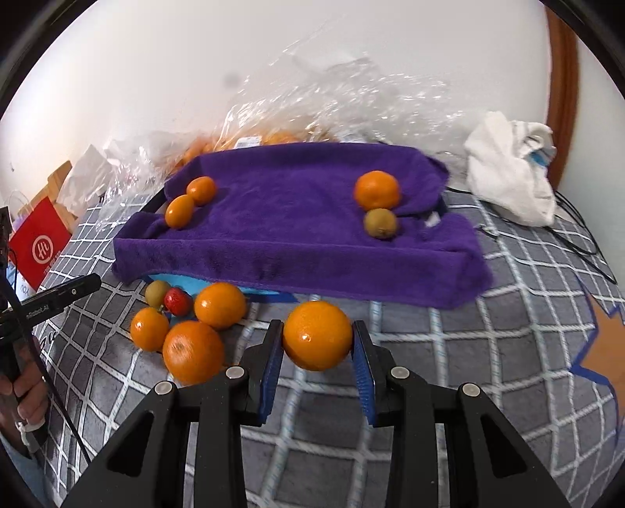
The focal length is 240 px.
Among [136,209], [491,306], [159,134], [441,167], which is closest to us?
[491,306]

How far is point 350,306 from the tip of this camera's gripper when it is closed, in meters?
0.042

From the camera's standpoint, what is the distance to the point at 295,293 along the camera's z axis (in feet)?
0.567

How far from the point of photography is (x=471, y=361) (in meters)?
0.121

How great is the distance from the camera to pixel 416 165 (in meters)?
0.248

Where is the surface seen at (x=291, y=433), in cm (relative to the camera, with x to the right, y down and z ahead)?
(-1.4, 9.0, 10.6)

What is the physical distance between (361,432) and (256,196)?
0.254m

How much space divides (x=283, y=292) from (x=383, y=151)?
0.224m

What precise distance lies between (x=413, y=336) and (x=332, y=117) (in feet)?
1.158

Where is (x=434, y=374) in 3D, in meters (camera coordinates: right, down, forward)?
(0.070, 0.065, 0.121)

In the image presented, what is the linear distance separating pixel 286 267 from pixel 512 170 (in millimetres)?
258

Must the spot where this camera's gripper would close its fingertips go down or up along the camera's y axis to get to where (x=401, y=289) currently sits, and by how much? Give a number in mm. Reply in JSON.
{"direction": "up", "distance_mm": 21}

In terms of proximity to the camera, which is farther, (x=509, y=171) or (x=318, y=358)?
(x=509, y=171)

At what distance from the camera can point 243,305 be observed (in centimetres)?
15.4

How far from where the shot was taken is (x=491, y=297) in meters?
0.152

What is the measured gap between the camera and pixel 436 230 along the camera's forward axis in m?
0.178

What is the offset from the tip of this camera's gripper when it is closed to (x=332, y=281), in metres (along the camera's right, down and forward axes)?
(0.009, -0.026, 0.034)

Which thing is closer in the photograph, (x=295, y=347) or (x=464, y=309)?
(x=295, y=347)

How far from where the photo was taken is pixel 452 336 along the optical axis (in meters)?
0.137

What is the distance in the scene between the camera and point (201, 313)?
0.470ft

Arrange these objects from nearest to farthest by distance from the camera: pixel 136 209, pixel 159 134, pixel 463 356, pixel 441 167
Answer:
pixel 463 356, pixel 441 167, pixel 136 209, pixel 159 134

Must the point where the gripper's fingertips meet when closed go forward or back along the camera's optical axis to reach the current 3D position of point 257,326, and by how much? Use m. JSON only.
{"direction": "forward", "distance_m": 0.030}

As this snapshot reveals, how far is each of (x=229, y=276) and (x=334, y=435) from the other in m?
0.132

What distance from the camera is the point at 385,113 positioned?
0.326 metres

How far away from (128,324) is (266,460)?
161 mm

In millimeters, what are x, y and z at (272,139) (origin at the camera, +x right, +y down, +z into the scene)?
(-73, -207, 350)

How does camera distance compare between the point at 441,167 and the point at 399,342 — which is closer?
the point at 399,342
